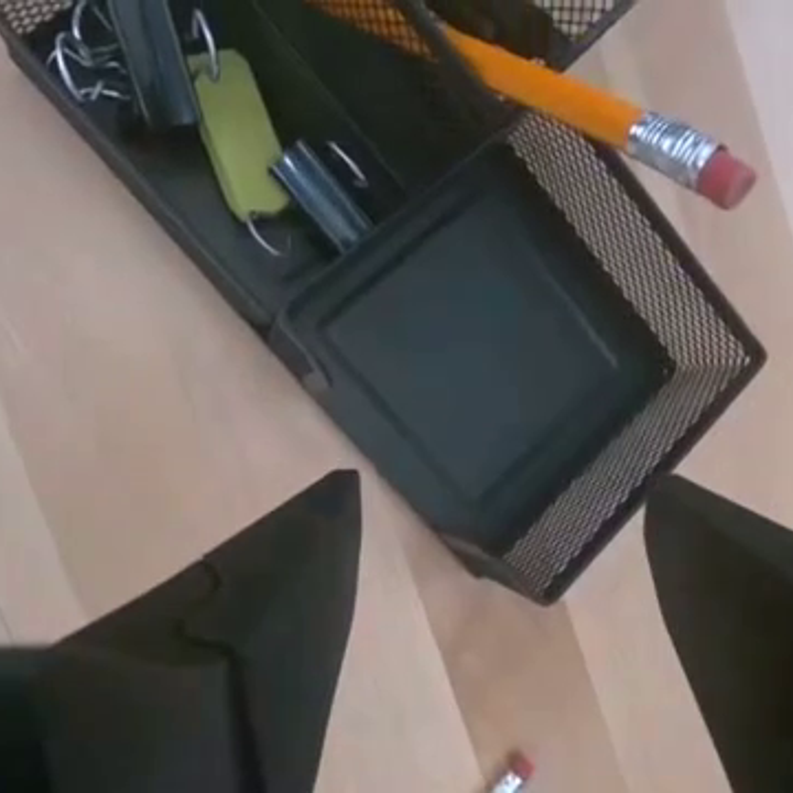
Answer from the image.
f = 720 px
Starting above the yellow block @ [239, 133], does the gripper need to move left in the image to reach the orange pencil @ [514, 78]? Format: JSON

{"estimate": "no"}

Looking from the camera, where would a wedge on the yellow block @ [239, 133] stop it from drifting sideways into the orange pencil @ [514, 78], right or left? Format: JSON

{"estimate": "right"}

Is the sign of range_to(the orange pencil @ [514, 78]) minus range_to(the yellow block @ [239, 133]) negative or positive? Format: JSON

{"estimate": "negative"}

